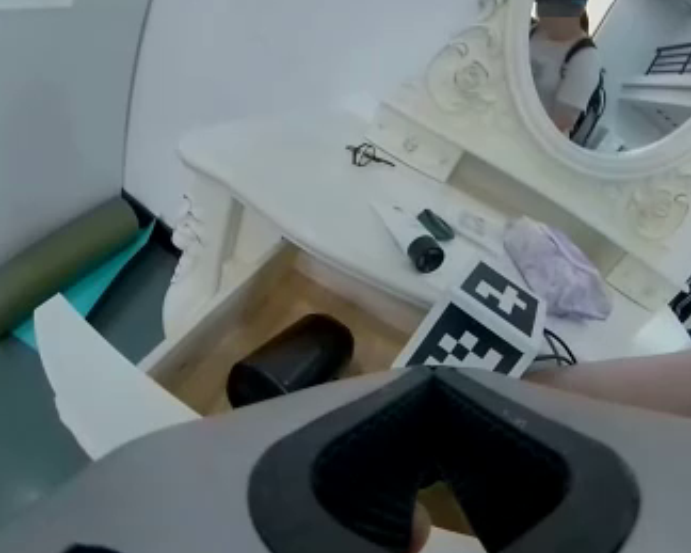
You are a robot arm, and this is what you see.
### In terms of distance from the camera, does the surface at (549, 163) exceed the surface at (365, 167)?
Yes

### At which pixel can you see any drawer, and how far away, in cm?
(216, 323), 30.5 centimetres

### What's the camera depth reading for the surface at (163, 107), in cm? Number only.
88.4

